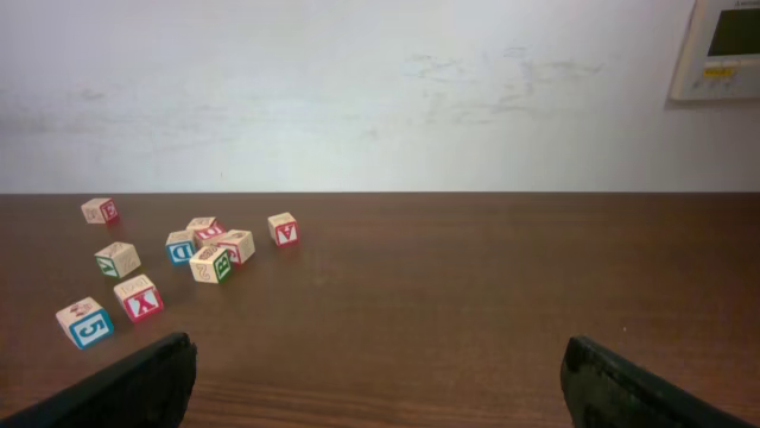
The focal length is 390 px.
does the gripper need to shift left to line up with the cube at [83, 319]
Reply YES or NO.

YES.

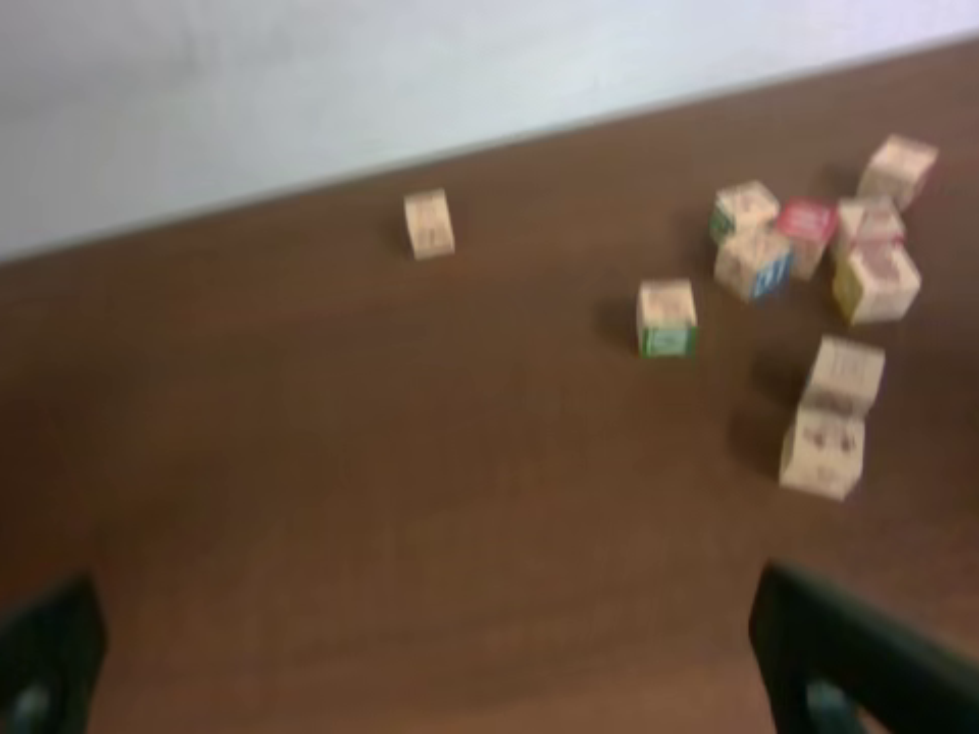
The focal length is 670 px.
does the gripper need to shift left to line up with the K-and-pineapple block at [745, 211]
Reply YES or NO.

NO.

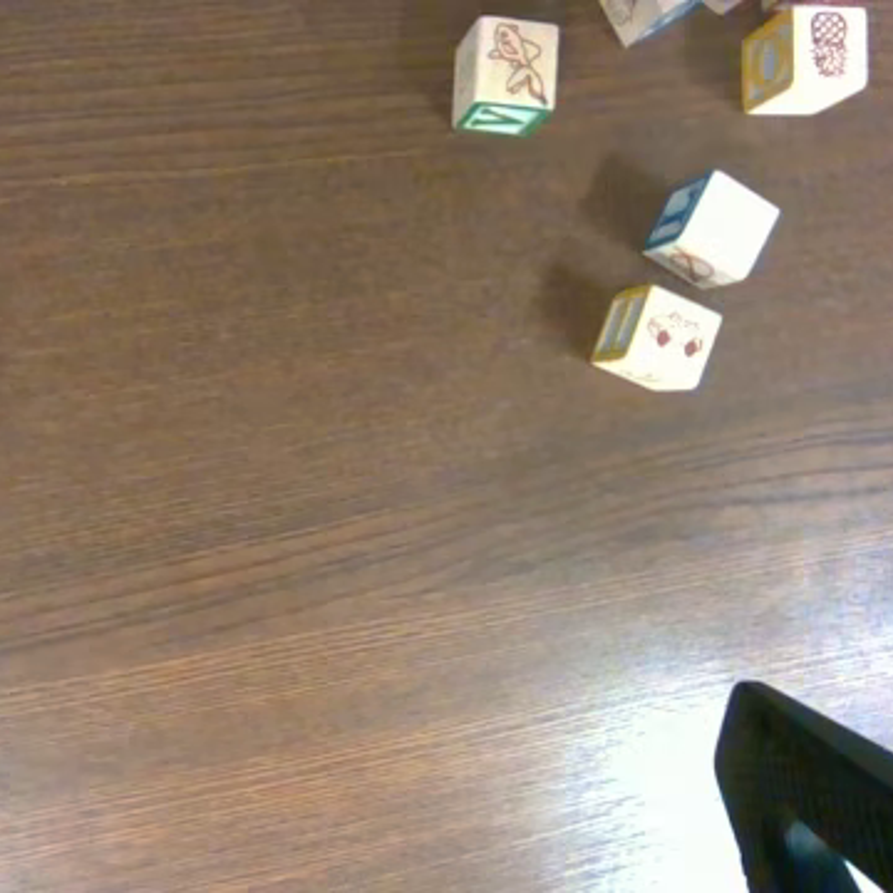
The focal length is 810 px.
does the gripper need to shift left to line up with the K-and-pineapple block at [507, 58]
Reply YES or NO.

NO.

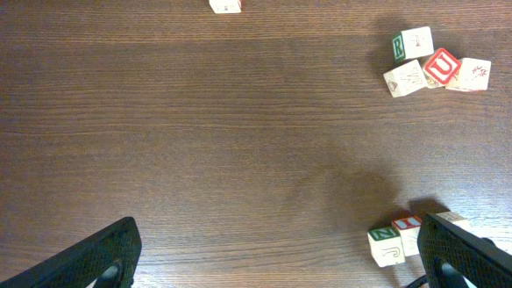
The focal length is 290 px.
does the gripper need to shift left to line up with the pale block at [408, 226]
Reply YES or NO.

NO.

